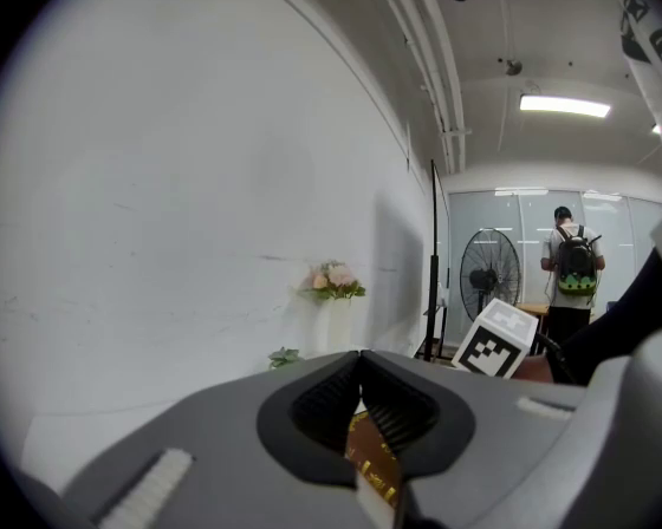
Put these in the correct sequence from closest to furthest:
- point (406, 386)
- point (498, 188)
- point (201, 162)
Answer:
point (406, 386) → point (201, 162) → point (498, 188)

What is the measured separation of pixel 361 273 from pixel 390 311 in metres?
0.513

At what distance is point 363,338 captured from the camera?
86.5 centimetres

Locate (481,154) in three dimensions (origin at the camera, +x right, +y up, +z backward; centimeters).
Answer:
(227.5, 174.6, -192.9)

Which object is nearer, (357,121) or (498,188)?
(357,121)

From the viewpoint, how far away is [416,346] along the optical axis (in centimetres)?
199.1

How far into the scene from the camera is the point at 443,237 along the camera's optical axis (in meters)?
2.278

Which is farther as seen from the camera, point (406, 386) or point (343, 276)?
point (343, 276)

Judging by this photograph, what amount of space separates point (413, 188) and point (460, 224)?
1262mm

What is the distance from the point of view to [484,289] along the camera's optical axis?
106.7 centimetres

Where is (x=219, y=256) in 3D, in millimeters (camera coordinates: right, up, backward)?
(-245, 17, -363)

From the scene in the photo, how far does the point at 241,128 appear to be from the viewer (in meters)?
0.369

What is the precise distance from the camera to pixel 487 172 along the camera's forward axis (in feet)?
6.257

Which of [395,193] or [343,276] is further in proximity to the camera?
[395,193]

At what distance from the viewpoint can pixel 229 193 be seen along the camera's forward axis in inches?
14.73

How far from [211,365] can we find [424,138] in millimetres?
3321

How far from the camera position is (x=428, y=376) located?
0.067 m

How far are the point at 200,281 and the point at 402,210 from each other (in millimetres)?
1374

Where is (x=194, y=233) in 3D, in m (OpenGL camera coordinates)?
(-0.279, 0.064, -0.321)

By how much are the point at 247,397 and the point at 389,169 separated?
1333mm

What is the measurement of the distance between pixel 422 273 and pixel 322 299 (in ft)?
5.753

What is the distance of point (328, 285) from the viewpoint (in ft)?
1.709

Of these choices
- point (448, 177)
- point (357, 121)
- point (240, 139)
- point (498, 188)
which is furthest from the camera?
point (448, 177)
